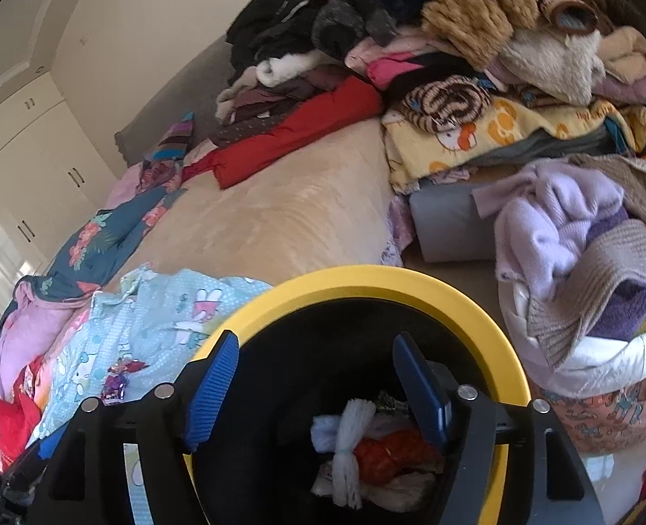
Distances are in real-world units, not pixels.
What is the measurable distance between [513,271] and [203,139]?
1652mm

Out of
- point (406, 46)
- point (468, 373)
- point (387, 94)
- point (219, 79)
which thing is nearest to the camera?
point (468, 373)

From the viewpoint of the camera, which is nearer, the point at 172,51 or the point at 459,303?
the point at 459,303

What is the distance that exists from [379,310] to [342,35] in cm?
65.1

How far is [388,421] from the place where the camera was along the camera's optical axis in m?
0.289

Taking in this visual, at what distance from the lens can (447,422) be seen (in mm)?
63

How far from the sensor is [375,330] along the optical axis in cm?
23.5

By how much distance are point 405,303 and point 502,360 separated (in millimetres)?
91

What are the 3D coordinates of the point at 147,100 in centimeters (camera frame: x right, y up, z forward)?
(-137.2, 129.2, 157.2)

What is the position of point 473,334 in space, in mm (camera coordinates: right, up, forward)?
(93, -44, 148)

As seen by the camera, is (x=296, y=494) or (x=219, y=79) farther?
(x=219, y=79)

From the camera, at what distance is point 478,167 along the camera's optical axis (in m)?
0.569

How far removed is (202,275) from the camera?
1.128 ft

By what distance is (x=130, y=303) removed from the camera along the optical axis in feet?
1.455

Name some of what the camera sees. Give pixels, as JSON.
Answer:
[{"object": "basket", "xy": [611, 417]}]

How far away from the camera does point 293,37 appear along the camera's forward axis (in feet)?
1.927

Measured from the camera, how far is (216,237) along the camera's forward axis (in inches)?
19.70

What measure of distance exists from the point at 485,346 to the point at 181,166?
1555 millimetres
